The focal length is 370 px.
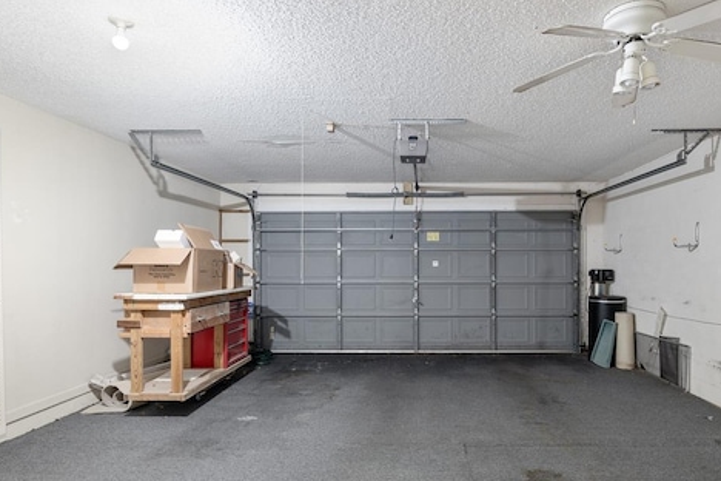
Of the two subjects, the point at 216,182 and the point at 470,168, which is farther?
the point at 216,182

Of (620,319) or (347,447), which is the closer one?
(347,447)

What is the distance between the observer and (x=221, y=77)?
288 cm

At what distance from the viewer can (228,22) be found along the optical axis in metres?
2.23

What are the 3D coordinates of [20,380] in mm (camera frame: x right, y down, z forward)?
(-2775, 1187, 3444)

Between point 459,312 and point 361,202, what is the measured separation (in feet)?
7.82

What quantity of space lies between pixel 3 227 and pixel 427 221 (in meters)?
4.70

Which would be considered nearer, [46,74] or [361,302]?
[46,74]

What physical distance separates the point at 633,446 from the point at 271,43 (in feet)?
12.4

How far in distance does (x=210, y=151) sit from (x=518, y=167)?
3.90 metres

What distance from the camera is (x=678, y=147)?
3.81 metres

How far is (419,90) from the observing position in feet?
9.32

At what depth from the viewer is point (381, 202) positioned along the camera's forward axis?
6.09 meters

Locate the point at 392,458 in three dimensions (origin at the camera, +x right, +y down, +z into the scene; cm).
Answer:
(25, 159, 257)

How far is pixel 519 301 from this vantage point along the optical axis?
5626 mm

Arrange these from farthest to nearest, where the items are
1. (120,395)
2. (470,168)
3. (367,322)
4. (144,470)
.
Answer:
(367,322), (470,168), (120,395), (144,470)

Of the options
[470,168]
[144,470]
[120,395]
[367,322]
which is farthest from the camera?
[367,322]

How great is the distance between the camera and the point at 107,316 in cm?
435

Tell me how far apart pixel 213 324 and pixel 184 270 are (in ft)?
2.29

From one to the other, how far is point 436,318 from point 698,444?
3666 millimetres

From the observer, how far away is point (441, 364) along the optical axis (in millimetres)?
5148

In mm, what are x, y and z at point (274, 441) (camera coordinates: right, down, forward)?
(-652, 1614, 2972)

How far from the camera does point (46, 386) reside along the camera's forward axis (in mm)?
3636
